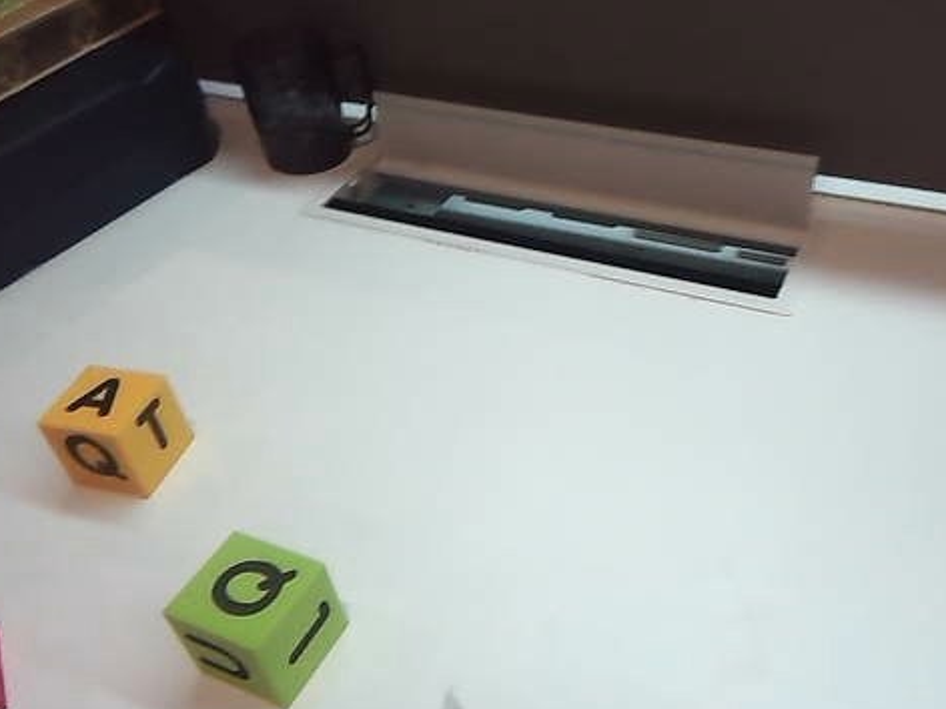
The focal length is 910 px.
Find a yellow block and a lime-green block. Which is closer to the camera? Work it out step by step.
Yellow block: pixel (119, 431), depth ≈ 48.9 cm
Lime-green block: pixel (257, 617), depth ≈ 39.7 cm
Compare the depths: 39.7 < 48.9
Closer: lime-green block
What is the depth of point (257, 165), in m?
0.799
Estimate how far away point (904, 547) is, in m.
0.463
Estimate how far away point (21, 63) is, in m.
0.716
